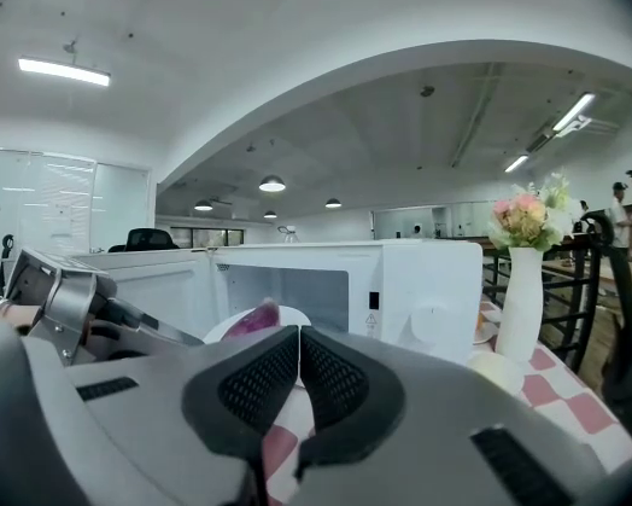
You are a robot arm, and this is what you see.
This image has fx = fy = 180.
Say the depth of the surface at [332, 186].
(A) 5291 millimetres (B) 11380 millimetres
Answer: A
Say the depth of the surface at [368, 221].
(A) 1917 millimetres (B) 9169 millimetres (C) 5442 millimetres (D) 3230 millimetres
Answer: C
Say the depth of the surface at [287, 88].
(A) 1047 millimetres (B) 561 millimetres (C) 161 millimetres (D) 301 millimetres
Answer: A
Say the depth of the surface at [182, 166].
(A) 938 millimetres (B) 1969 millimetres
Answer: B
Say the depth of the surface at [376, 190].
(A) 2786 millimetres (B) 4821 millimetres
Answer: B
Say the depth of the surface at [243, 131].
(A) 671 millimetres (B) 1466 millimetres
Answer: B
